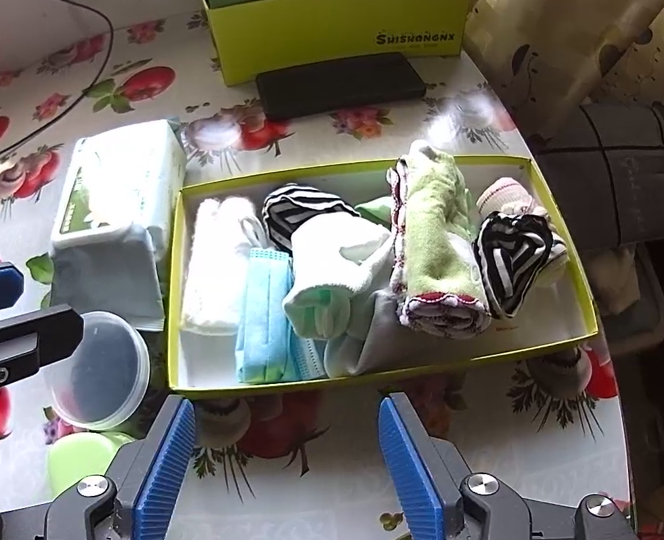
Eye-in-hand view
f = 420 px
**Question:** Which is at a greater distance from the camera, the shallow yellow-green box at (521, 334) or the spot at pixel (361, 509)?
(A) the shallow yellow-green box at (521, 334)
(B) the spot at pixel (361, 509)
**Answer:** A

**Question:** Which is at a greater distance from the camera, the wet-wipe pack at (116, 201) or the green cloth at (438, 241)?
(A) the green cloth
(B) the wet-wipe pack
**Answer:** B

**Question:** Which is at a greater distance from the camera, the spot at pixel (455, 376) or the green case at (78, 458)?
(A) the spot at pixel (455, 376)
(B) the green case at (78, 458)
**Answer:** A

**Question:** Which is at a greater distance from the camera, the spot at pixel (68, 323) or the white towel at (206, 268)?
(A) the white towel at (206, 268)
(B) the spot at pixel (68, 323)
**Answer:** A

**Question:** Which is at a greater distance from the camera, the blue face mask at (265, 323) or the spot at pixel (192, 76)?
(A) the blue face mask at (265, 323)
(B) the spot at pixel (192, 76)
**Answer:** B

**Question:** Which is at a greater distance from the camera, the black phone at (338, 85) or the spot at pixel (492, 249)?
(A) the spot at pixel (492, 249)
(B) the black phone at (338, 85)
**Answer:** B

